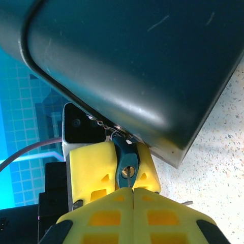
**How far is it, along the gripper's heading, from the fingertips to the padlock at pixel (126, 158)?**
28 mm.

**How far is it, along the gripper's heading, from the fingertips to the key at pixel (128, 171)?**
28 mm.

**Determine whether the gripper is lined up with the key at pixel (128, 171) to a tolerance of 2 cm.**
Yes.

